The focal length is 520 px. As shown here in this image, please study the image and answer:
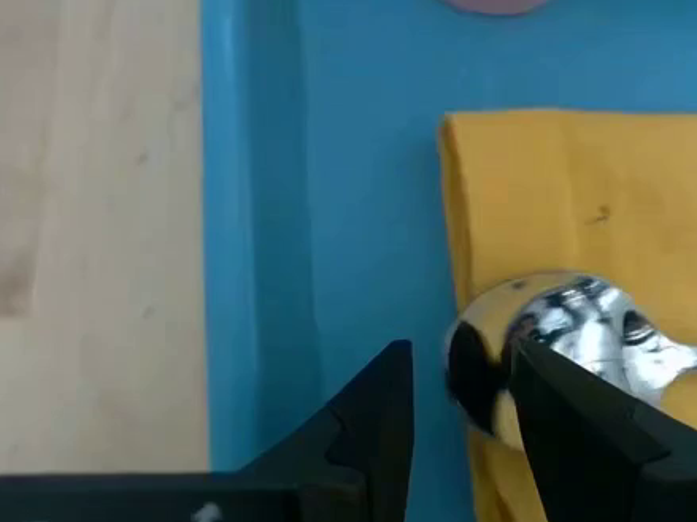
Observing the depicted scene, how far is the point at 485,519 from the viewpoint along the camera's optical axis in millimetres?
108

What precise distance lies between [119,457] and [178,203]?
5.8 centimetres

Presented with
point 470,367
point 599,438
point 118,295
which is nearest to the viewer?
point 599,438

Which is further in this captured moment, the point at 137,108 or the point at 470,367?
the point at 137,108

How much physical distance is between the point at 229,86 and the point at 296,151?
0.068ft

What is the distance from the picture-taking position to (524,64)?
0.140 m

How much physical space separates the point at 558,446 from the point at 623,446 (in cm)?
1.9

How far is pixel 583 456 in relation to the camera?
0.068m

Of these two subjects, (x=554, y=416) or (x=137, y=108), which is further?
(x=137, y=108)

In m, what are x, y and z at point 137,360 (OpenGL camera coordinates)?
(-0.046, -0.022, -0.120)

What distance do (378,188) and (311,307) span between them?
1.34 inches

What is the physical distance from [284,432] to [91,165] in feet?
0.255

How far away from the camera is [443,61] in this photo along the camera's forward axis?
0.453ft

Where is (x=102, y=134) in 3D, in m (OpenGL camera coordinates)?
(-0.059, 0.031, -0.131)

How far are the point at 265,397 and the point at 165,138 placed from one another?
0.223ft

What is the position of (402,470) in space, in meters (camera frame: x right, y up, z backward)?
(0.009, -0.034, -0.083)

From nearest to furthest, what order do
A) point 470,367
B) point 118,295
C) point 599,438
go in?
1. point 599,438
2. point 470,367
3. point 118,295

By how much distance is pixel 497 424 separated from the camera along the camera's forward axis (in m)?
0.098

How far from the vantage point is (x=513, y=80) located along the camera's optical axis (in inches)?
5.46

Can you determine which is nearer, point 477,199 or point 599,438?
point 599,438

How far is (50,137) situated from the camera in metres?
0.130

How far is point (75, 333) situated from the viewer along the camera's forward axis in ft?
0.397

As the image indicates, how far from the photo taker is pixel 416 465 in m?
0.115
